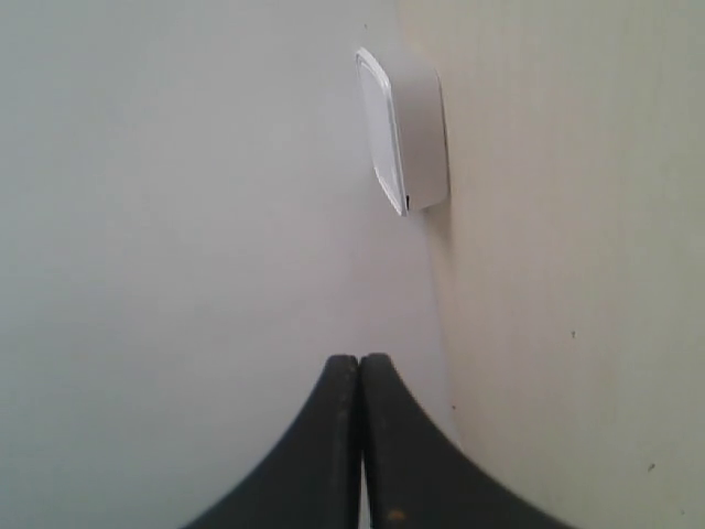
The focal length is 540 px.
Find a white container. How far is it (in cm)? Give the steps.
Pixel: (404, 132)
Edges: (393, 52), (421, 209)
Span in pixels = √((421 − 393)² + (209 − 52)²) = 159 px
Real span ≈ 18.5 cm
Depth = focal length × real span ÷ span in pixels = 540 × 18.5 ÷ 159 = 62.8 cm
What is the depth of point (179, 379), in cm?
84.4
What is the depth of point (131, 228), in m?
0.700
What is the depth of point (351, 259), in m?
0.838
